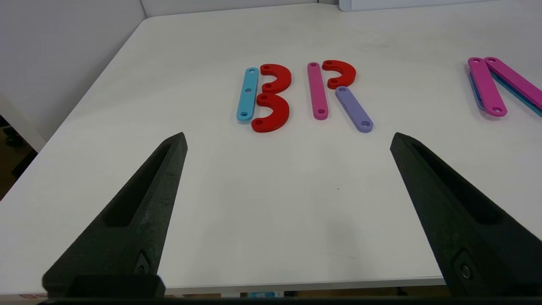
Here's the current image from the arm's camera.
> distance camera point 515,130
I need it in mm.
Point 515,130 sits about 295 mm away.
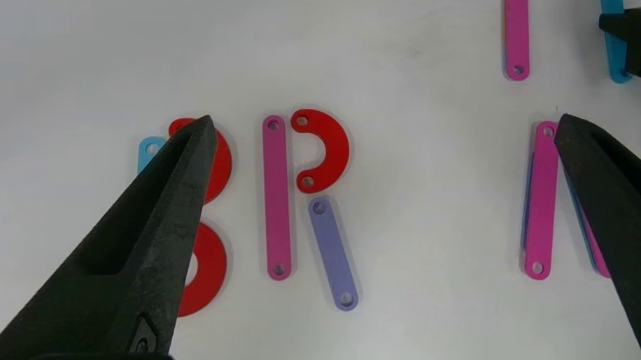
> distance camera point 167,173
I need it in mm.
Point 167,173 sits about 102 mm away.
